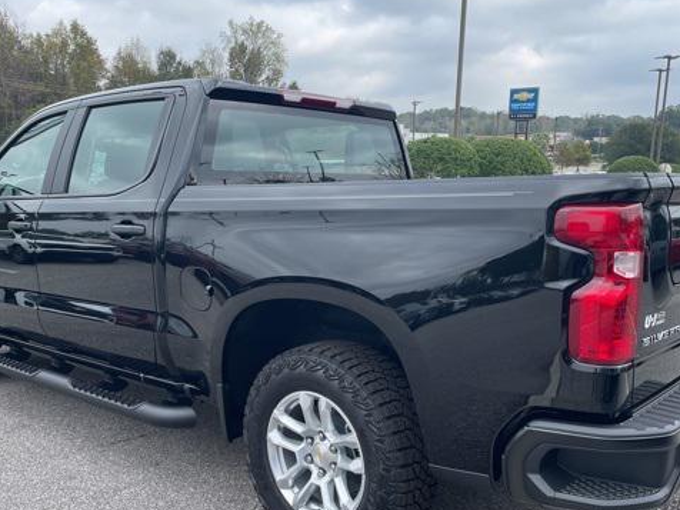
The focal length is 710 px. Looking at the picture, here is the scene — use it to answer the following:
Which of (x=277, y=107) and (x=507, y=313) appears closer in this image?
(x=507, y=313)

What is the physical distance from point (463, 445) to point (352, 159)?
2136mm

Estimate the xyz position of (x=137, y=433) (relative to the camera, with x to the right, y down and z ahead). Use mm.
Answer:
(-1203, 1063, 4195)

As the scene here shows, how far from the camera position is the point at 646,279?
2196mm

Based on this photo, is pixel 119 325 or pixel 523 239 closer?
pixel 523 239

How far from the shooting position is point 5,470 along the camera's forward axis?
11.9 feet

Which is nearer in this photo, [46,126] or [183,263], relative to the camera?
[183,263]

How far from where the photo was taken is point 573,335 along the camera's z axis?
2120 mm

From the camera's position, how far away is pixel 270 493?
2893 mm

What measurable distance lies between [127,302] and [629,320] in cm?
229

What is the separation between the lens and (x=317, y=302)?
280 cm

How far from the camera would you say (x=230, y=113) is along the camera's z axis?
3465 mm

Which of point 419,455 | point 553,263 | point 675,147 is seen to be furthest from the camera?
point 675,147

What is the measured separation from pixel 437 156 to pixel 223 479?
17.9 metres

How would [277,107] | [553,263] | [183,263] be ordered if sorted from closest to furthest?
[553,263] → [183,263] → [277,107]

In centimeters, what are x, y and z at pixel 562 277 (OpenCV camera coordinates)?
(67, 7, 214)

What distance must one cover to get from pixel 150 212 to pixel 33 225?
3.43ft

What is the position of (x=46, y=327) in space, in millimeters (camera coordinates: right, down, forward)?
(-1666, 414, 4020)

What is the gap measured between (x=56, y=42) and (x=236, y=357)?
223 feet

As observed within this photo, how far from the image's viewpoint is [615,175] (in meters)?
2.16

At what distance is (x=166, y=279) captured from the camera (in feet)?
10.5

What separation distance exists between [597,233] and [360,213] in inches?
33.1

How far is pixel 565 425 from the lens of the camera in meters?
2.16
